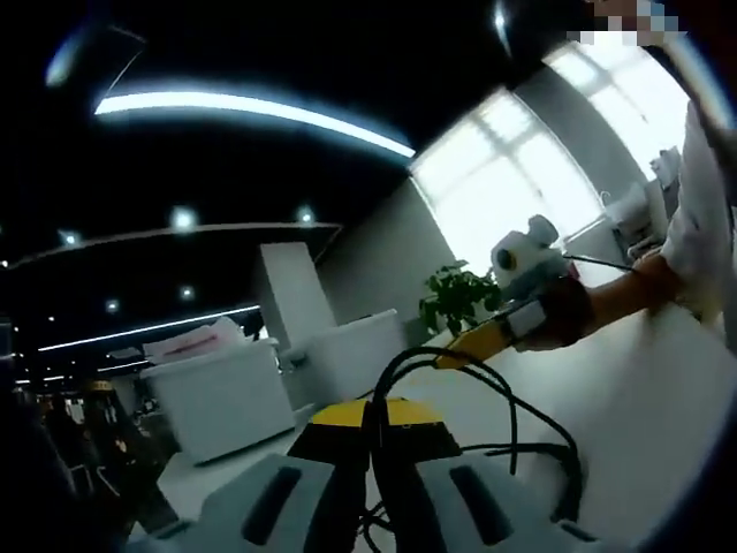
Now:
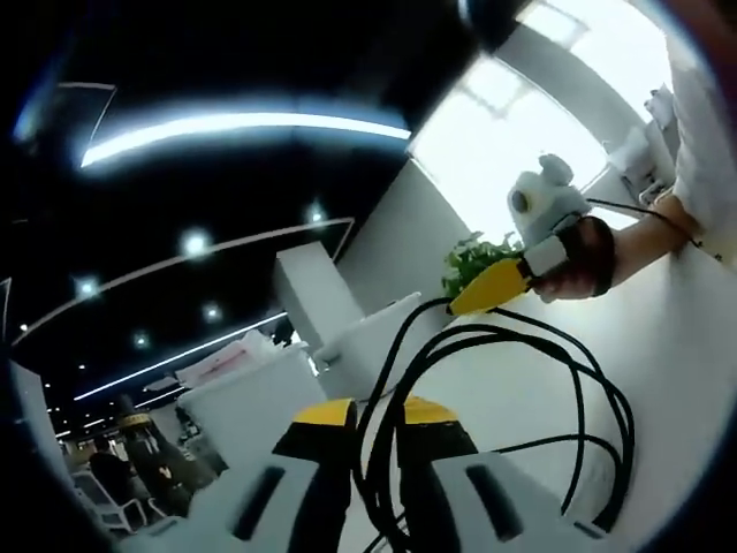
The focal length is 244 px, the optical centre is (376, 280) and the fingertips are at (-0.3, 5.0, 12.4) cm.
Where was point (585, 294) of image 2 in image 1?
[556, 346]
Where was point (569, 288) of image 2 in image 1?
[542, 343]
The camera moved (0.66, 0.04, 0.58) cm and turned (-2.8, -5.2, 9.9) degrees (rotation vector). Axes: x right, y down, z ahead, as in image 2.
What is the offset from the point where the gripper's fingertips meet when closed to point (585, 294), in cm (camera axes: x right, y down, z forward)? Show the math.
Same point in image 1: (556, 346)
Lens distortion: too large to triangulate
Depth ≈ 16.0 cm
Right of the camera ≈ 19.0 cm
Down from the camera ≈ 1.2 cm
Offset = (right, down, depth) - fingertips = (19.0, 1.2, 16.0) - (-0.3, 5.0, 12.4) = (19.3, -3.8, 3.6) cm
Between the fingers? no
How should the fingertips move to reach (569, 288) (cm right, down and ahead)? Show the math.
Same point in image 1: (542, 343)
Lens distortion: too large to triangulate
Depth ≈ 15.9 cm
Right of the camera ≈ 16.4 cm
Down from the camera ≈ 0.7 cm
Offset = (right, down, depth) - fingertips = (16.4, 0.7, 15.9) - (-0.3, 5.0, 12.4) = (16.7, -4.3, 3.5) cm
Between the fingers? no
